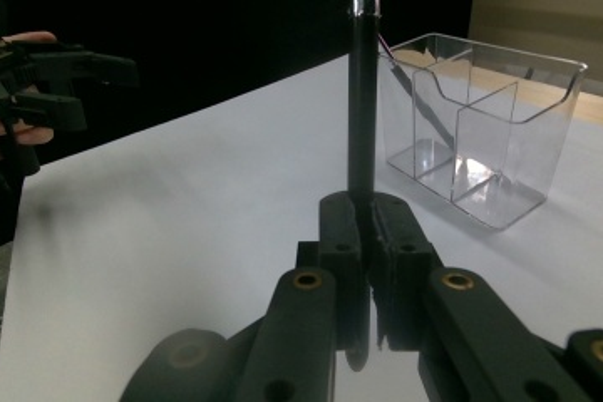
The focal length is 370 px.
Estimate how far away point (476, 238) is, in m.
0.252
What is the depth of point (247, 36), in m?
0.819
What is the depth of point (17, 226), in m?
0.351
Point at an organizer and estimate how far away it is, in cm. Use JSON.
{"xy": [449, 138], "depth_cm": 25.0}
